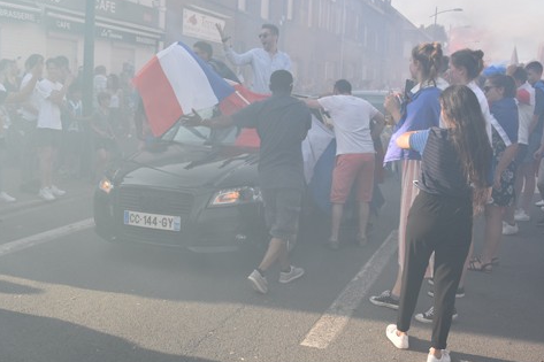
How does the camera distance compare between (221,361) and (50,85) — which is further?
(50,85)

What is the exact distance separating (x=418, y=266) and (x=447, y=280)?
0.20 metres

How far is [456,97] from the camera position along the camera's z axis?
13.2ft

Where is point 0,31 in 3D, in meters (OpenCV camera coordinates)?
(-6.64, -3.66, 15.65)

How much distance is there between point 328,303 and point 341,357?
109 cm

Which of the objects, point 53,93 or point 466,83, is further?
point 53,93

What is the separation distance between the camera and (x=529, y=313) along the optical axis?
5271 millimetres

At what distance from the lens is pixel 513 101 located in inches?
251

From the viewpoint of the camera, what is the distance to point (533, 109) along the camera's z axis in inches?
330

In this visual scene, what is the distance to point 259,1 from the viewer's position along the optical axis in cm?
2823

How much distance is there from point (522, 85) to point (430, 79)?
12.7 feet

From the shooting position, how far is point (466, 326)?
4877 millimetres

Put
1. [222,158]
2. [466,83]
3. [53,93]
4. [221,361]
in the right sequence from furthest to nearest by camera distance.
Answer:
[53,93] → [222,158] → [466,83] → [221,361]

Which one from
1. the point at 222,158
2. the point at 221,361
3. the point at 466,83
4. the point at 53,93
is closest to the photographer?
the point at 221,361

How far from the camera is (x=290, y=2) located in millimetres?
31981

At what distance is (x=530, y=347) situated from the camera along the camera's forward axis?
14.8 ft

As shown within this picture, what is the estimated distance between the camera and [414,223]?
13.6 feet

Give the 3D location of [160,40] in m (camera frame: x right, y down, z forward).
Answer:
(-3.74, -4.69, 21.69)

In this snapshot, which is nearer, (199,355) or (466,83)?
(199,355)

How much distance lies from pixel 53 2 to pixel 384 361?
15.6 meters

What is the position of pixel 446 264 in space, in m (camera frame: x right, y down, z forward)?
(1.08, 0.52, 4.09)

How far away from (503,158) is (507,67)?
2470 mm

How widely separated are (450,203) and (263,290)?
6.00 feet
